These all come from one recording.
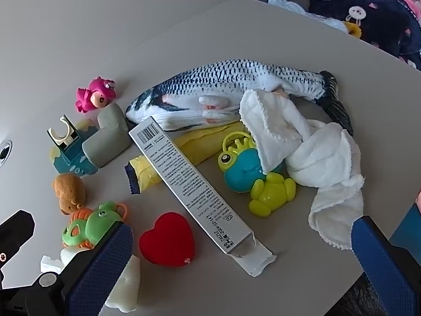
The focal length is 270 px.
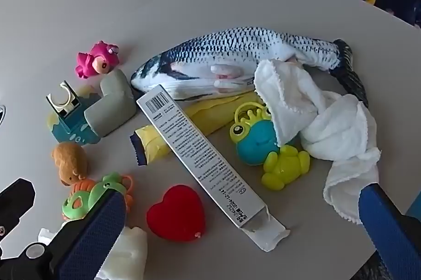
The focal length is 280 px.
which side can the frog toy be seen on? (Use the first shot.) left
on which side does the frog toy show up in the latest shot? right
